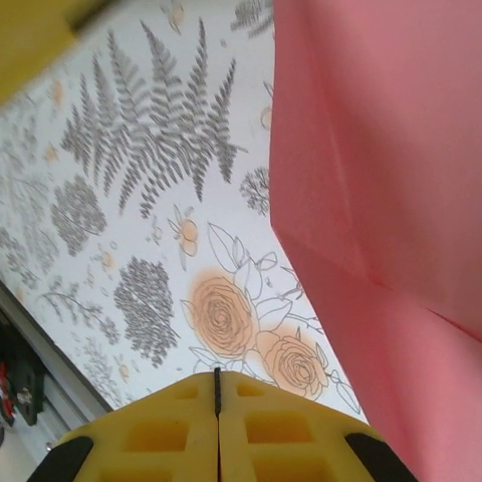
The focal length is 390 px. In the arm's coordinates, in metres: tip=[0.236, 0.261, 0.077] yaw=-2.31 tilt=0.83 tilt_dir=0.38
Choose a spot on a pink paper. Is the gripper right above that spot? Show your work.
Pink paper: pixel (401, 156)
Spot straight below the gripper: (345, 323)
Offset right in the image ~ 0.018 m
Offset up in the image ~ 0.058 m
Image right, in the arm's axes = (cos(yaw), sin(yaw)) = (cos(-2.31), sin(-2.31)) = (-0.674, -0.739)
Image up, in the arm's axes = (-sin(yaw), cos(yaw)) = (0.739, -0.674)
Move = offset right * image right + offset up * image up = 0.018 * (-0.674, -0.739) + 0.058 * (0.739, -0.674) = (0.031, -0.052) m
Target = tip + move = (0.236, 0.261) + (0.031, -0.052) = (0.267, 0.209) m
Length of the move = sqrt(0.031**2 + (-0.052)**2) = 0.061 m
Lined up (within 0.02 m)? 0.061 >= 0.02, so no
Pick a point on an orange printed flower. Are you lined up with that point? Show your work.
Orange printed flower: pixel (220, 311)
Spot straight below the gripper: (345, 323)
Offset right in the image ~ -0.062 m
Offset up in the image ~ -0.008 m, ignoring height (the point only appears above the landing spot because of the viewpoint)
Image right, in the arm's axes = (cos(yaw), sin(yaw)) = (cos(-2.31), sin(-2.31)) = (-0.674, -0.739)
Image up, in the arm's axes = (-sin(yaw), cos(yaw)) = (0.739, -0.674)
Move = offset right * image right + offset up * image up = -0.062 * (-0.674, -0.739) + (-0.008) * (0.739, -0.674) = (0.036, 0.051) m
Target = tip + move = (0.236, 0.261) + (0.036, 0.051) = (0.272, 0.312) m
Length of the move = sqrt(0.036**2 + 0.051**2) = 0.062 m
Lined up (within 0.02 m)? 0.062 >= 0.02, so no
